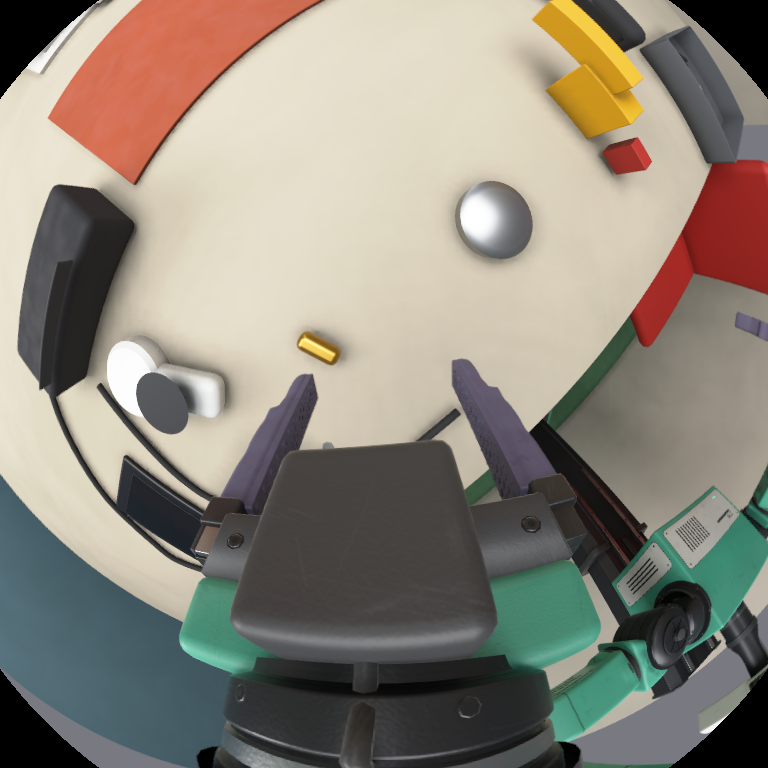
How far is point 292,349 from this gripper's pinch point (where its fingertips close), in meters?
0.185

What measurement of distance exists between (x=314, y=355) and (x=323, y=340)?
1.9cm

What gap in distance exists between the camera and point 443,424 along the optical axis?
14.21 inches

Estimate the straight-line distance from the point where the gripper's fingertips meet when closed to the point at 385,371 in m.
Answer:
0.170

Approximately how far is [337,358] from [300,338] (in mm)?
45

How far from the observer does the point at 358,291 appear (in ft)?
0.977

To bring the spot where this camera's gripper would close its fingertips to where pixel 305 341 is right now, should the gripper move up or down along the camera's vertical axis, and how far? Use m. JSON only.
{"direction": "up", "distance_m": 0.042}

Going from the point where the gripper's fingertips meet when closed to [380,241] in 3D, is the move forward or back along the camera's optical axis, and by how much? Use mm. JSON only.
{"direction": "forward", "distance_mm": 109}

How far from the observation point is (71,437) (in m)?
0.324

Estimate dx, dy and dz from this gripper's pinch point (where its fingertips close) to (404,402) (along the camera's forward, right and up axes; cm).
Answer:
(18.8, 2.6, -2.6)

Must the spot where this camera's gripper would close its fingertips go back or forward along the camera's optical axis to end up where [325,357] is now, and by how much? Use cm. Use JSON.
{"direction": "forward", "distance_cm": 13.3}

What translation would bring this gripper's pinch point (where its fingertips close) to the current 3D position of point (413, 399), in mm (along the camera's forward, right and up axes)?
(188, 37, -22)

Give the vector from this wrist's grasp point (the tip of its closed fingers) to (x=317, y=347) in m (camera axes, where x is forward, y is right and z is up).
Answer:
(0.128, -0.070, 0.036)

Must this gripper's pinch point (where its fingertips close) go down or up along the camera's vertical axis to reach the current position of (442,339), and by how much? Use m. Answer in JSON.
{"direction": "up", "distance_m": 0.049}

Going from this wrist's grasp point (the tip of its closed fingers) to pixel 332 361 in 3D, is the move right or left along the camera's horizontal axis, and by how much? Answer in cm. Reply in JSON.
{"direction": "left", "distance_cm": 5.5}

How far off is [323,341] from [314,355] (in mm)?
18

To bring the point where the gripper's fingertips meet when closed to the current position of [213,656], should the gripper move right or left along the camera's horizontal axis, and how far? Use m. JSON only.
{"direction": "left", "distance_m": 0.031}

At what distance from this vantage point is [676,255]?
0.546 meters

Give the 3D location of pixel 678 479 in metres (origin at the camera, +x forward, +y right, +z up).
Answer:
(0.662, 1.161, -0.376)

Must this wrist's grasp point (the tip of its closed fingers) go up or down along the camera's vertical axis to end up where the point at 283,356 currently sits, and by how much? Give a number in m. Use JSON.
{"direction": "up", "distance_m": 0.029}
